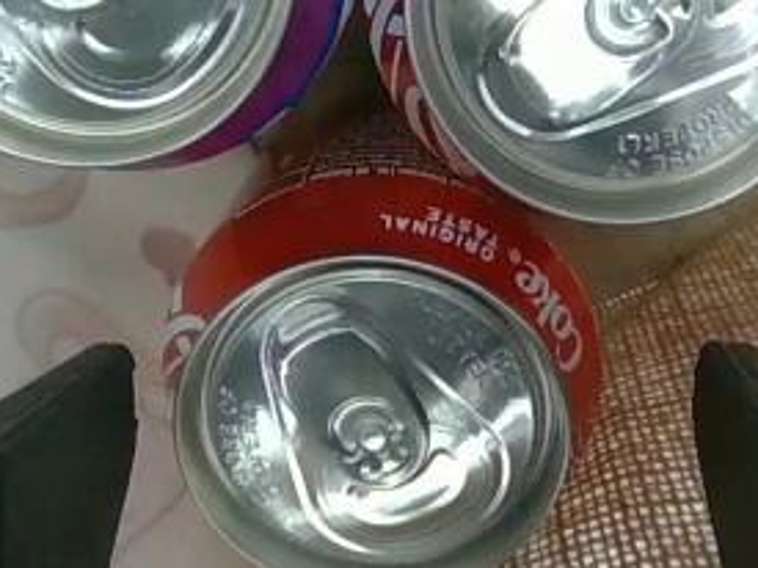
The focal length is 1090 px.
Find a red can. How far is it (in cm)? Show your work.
Position in the image: (384, 346)
Opposite edges: (223, 225), (531, 533)
Span in the image = √((531 - 223)² + (533 - 225)²) = 436 px
True span ≈ 6.2 cm
Distance from the camera = focal length · true span / span in the image = 1090 · 6.2 / 436 = 15.5 cm
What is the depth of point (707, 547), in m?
0.149
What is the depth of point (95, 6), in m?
0.128
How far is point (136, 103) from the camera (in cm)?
13.3
